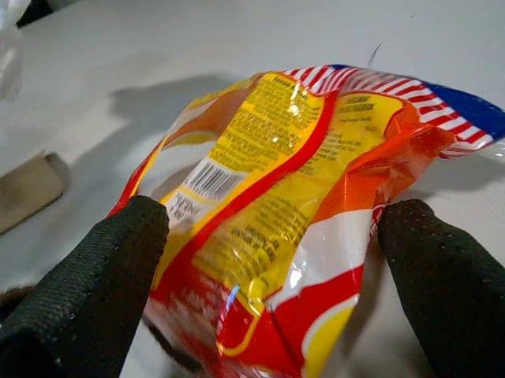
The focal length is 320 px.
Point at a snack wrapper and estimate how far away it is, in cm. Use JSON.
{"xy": [275, 205], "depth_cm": 9.4}
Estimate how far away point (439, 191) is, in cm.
11.4
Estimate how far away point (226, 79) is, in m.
0.216
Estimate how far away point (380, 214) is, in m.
0.096
